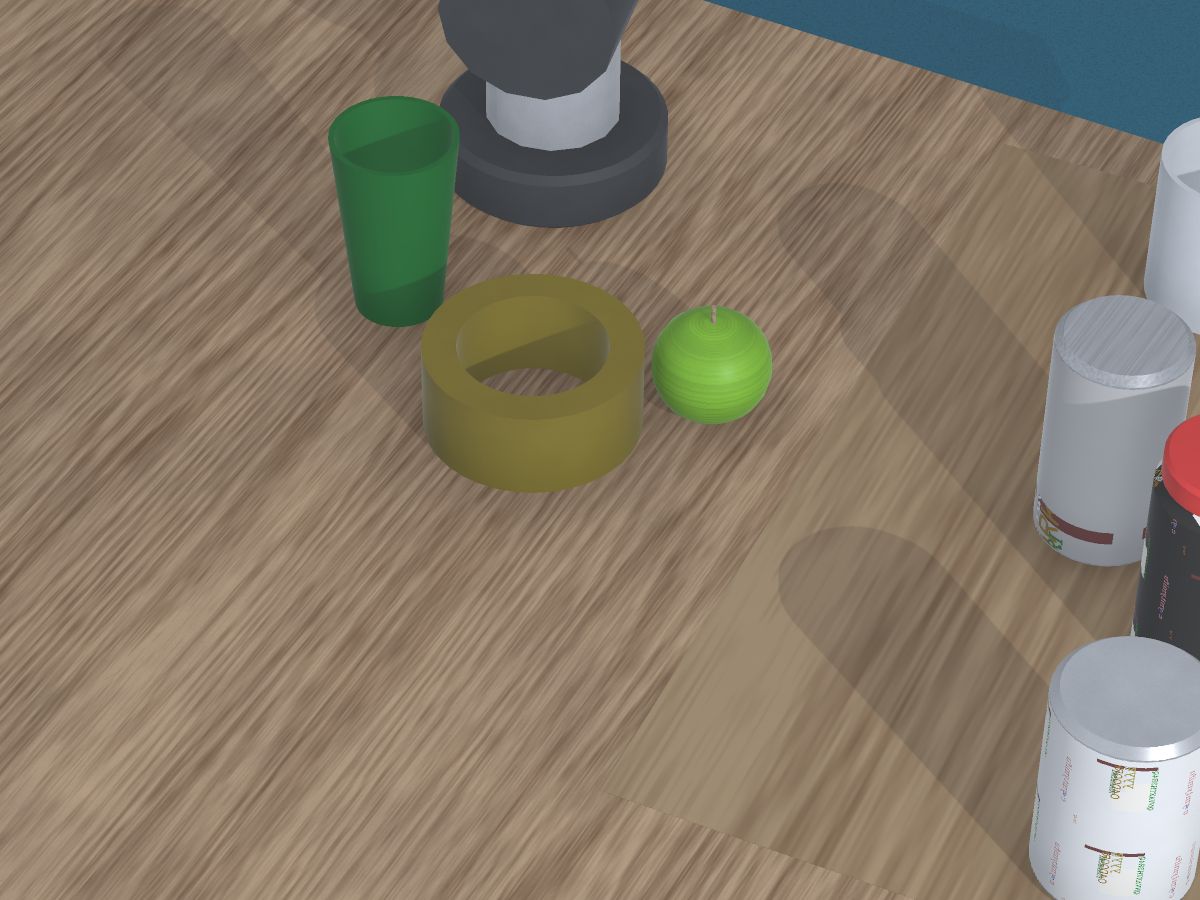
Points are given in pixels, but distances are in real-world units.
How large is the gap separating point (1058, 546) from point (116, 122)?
0.593 meters

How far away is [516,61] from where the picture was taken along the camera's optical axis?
1.971 meters

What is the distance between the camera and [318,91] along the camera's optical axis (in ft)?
6.952

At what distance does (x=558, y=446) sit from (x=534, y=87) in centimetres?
22.1

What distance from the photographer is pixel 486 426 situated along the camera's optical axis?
185.6 centimetres

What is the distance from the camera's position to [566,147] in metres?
2.025

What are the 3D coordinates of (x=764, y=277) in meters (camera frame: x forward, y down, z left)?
(2.003, -0.090, -0.086)

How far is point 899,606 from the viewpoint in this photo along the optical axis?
182.2 centimetres

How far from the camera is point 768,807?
5.661ft

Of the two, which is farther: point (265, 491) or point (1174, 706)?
point (265, 491)

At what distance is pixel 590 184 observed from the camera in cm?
201.2

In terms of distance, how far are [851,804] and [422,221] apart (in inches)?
15.43

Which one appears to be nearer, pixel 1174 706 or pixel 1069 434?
pixel 1174 706

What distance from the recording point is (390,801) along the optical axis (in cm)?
172.6

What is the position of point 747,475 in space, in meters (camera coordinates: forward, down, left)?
(1.890, 0.013, -0.073)

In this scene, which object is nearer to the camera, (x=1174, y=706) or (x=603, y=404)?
(x=1174, y=706)

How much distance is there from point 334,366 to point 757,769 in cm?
34.6

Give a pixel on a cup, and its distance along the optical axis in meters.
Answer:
(396,204), 1.906 meters
